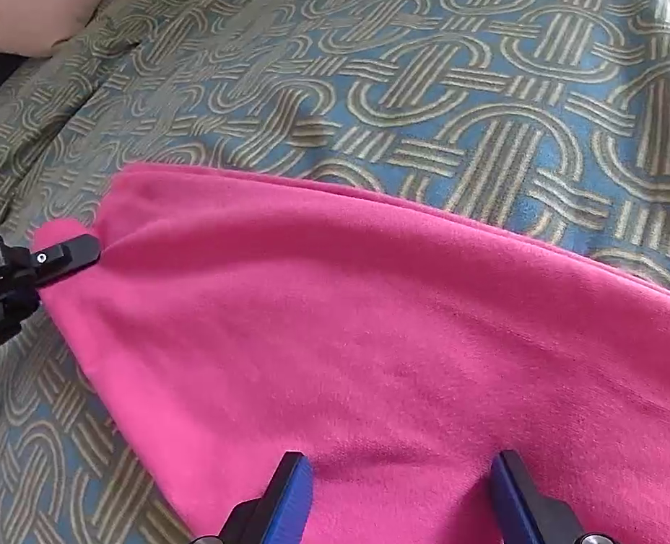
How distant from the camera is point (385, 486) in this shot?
10.7 cm

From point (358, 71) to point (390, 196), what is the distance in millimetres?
110

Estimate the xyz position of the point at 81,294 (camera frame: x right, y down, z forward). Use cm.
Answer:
(-13.2, 0.6, 20.5)

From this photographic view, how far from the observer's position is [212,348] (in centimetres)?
15.4

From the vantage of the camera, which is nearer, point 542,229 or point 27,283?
point 542,229

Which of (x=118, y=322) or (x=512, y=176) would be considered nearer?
(x=512, y=176)

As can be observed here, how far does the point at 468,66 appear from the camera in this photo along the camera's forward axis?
0.197m

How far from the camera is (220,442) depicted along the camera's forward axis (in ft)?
0.437

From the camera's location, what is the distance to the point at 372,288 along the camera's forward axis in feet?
0.467

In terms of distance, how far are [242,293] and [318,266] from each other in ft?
0.099

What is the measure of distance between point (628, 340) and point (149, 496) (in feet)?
0.524

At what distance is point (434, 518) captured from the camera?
0.098 m

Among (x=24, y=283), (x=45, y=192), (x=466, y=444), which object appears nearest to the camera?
(x=466, y=444)

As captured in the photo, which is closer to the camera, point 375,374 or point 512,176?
point 375,374

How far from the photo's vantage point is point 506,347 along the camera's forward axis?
0.379 feet

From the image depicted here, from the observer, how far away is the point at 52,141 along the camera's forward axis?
0.391 meters

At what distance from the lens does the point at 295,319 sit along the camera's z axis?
5.80 inches

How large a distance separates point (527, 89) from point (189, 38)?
34.6cm

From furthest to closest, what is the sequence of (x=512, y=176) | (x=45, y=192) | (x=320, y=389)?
(x=45, y=192) → (x=512, y=176) → (x=320, y=389)

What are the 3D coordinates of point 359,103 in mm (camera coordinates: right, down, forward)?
(9, -84, 209)

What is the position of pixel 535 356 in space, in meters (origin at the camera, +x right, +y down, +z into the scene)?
(0.054, 0.022, 0.111)

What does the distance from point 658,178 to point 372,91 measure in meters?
0.139

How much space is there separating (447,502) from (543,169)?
0.391 feet
